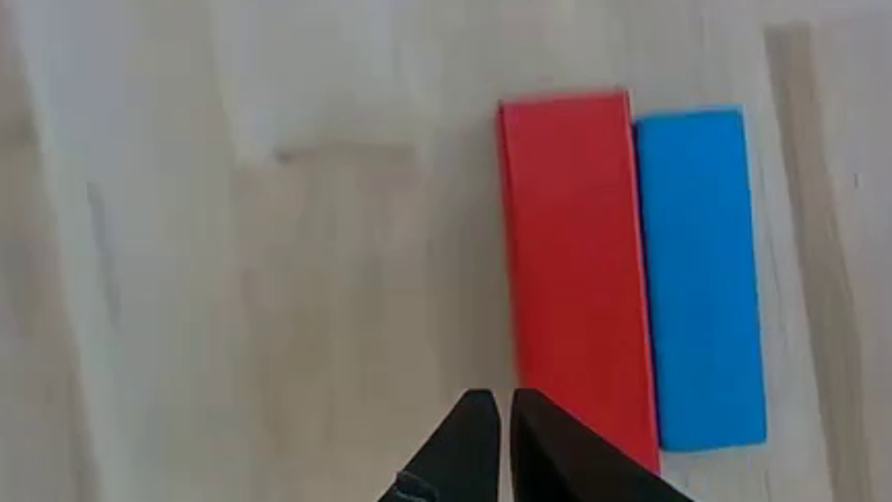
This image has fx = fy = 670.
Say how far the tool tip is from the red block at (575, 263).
4.6 cm
